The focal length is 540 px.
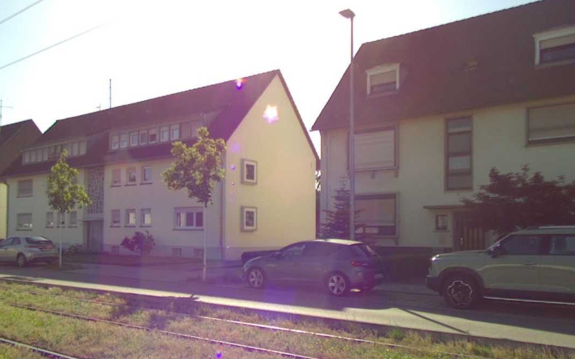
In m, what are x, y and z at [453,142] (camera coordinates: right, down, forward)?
(6.60, -1.41, 22.83)

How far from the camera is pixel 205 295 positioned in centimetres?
1414

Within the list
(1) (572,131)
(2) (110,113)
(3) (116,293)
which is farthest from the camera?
(2) (110,113)

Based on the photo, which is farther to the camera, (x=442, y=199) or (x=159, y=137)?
(x=159, y=137)

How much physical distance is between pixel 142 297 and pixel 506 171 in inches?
583

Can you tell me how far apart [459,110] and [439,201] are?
3546 mm

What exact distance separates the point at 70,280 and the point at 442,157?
1529 cm

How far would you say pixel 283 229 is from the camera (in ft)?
112

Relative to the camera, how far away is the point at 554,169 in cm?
2062

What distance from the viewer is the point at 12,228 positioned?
41890 millimetres

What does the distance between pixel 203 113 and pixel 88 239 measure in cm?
1318

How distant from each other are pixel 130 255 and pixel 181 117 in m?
9.15

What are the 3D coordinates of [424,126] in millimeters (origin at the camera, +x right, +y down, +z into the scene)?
(5586, -2100, 23450)

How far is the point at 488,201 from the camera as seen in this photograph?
19.0 m

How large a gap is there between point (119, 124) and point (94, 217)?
7.39 metres

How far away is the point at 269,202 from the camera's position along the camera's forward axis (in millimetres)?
32951

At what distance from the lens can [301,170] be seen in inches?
1425

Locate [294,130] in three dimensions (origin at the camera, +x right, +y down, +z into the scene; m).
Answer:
(0.36, -3.06, 35.70)

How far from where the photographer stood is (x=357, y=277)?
13873 mm

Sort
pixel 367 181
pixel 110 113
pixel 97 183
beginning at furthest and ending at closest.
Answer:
pixel 110 113
pixel 97 183
pixel 367 181

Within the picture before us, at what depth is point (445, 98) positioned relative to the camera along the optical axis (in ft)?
76.1

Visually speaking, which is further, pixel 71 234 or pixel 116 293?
pixel 71 234
